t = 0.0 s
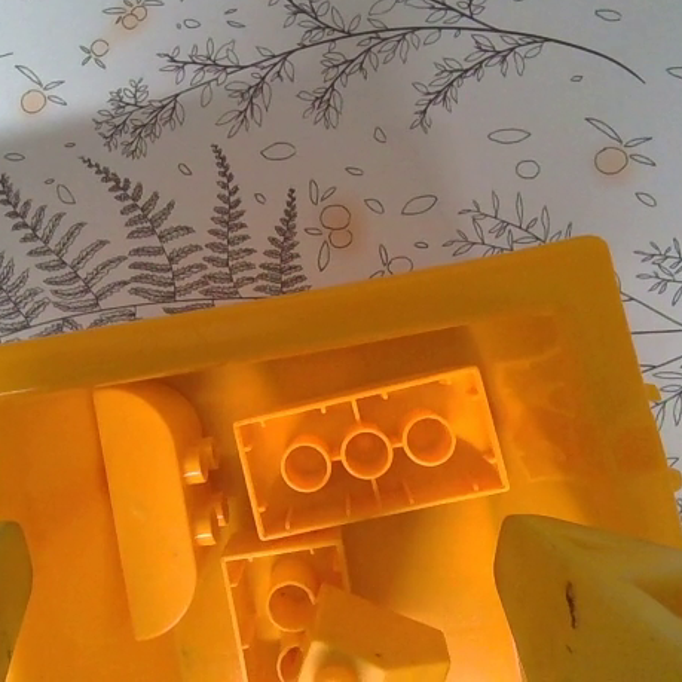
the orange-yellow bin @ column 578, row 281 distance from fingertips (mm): 67
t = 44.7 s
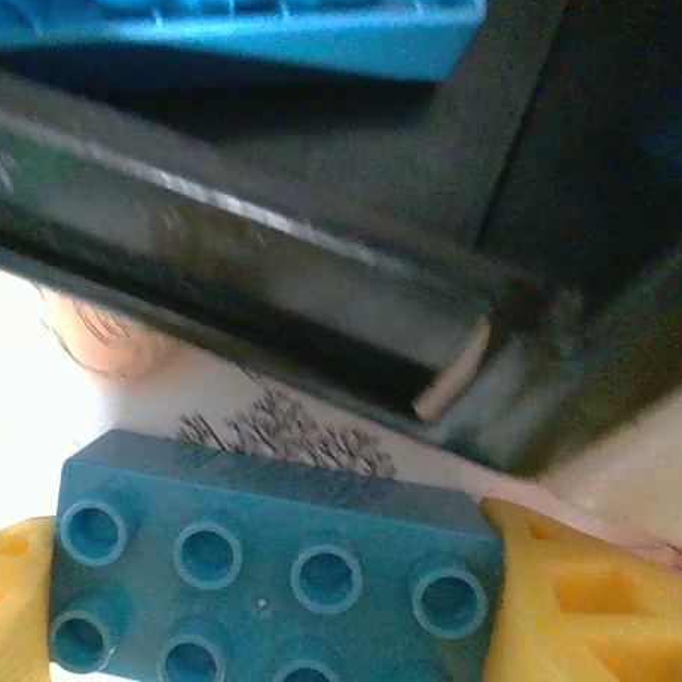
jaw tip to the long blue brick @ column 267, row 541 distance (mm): 16
